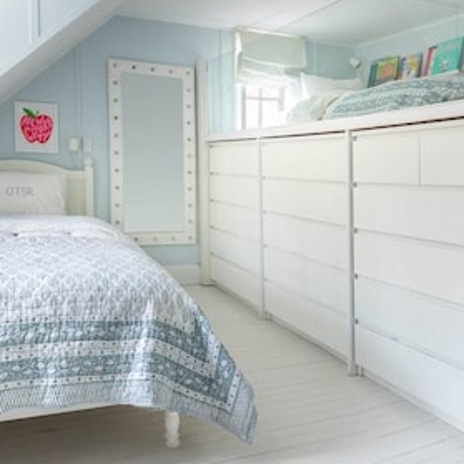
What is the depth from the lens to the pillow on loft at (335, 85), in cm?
285.8
